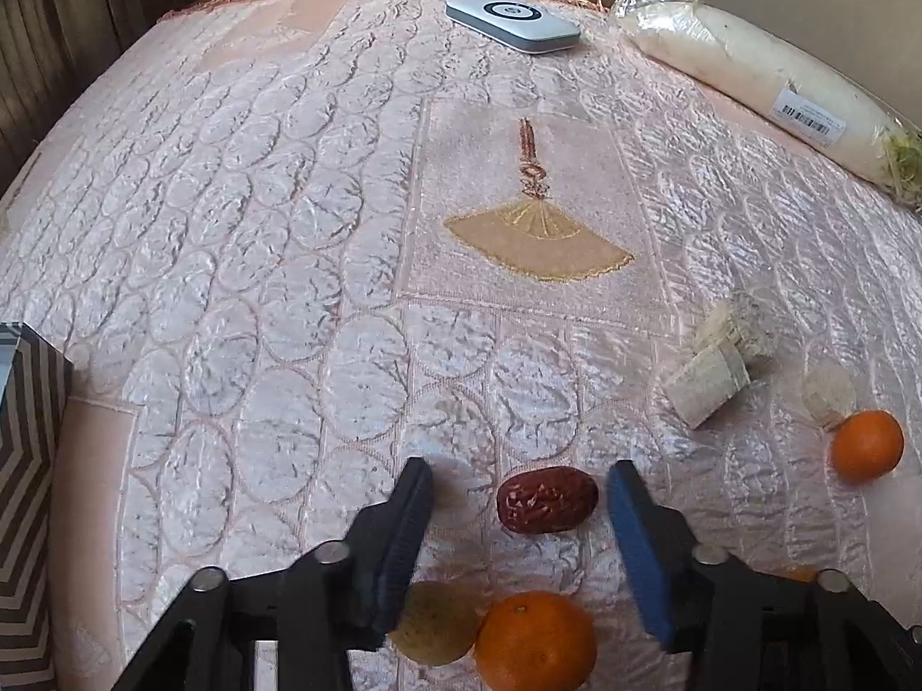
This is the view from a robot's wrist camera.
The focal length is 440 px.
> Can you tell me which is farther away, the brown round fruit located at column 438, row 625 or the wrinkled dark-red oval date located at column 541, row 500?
wrinkled dark-red oval date
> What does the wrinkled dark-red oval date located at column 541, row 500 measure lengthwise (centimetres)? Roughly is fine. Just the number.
3
